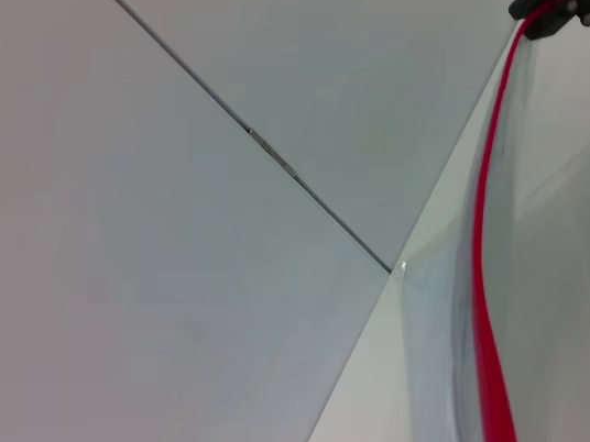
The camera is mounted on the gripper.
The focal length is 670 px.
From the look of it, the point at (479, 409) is thirty-eight centimetres from the camera.
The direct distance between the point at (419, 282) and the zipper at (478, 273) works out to five centimetres.
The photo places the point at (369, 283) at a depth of forty-nine centimetres.
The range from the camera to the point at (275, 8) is forty-one centimetres.
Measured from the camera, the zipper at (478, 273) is forty-four centimetres away.
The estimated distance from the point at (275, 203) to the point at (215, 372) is eleven centimetres.
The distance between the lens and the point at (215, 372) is forty-one centimetres.
